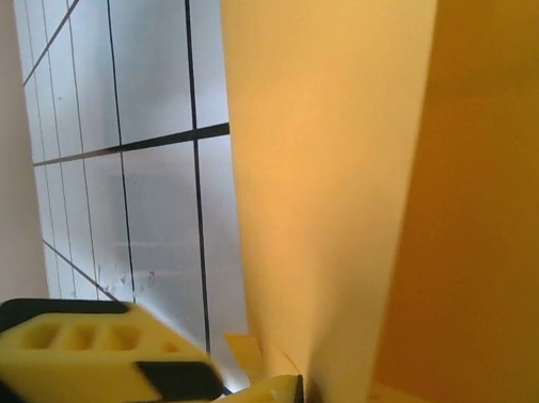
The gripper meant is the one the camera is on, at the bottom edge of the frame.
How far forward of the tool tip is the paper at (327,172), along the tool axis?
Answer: 0.4 inches.
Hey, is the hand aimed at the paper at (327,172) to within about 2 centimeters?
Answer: No.
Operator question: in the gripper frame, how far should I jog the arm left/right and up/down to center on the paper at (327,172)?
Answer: Right 0.1 inches and up 1.9 inches.
